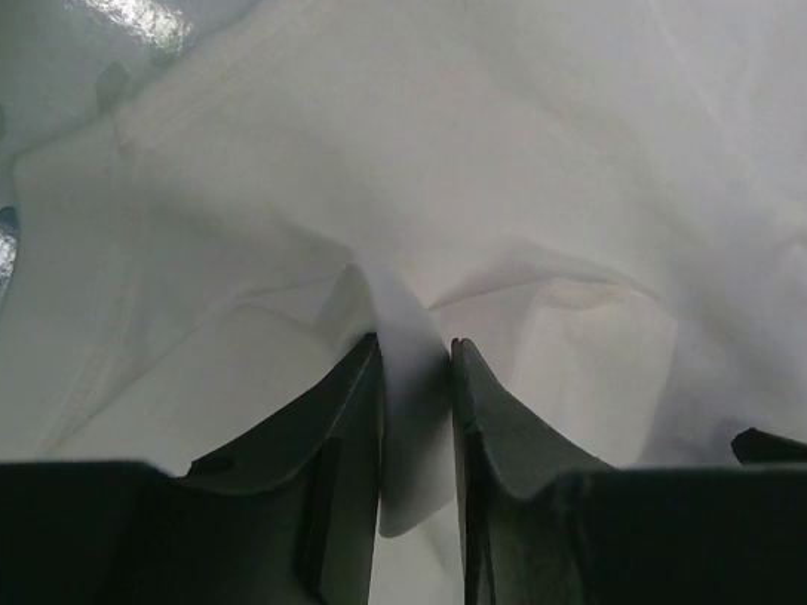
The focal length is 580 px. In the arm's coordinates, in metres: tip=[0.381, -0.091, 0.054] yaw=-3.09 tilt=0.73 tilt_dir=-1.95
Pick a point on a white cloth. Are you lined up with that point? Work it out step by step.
White cloth: at (610, 119)
Where the gripper would land if it went straight down: (418, 349)
Offset right in the image ≈ 0.085 m
Offset up in the image ≈ 0.061 m
Image right, in the arm's axes = (cos(yaw), sin(yaw)) = (cos(-3.09), sin(-3.09)) = (-0.999, -0.052)
Image up, in the arm's axes = (-sin(yaw), cos(yaw)) = (0.052, -0.999)
Move = offset right × image right + offset up × image up = 0.085 × (-0.999, -0.052) + 0.061 × (0.052, -0.999) = (-0.082, -0.065) m
New position = tip + move = (0.381, -0.091) + (-0.082, -0.065) = (0.299, -0.156) m
Length of the move = √((-0.082)² + (-0.065)²) = 0.105 m
Lined up (within 0.02 m)? 0.105 ≥ 0.02, so no
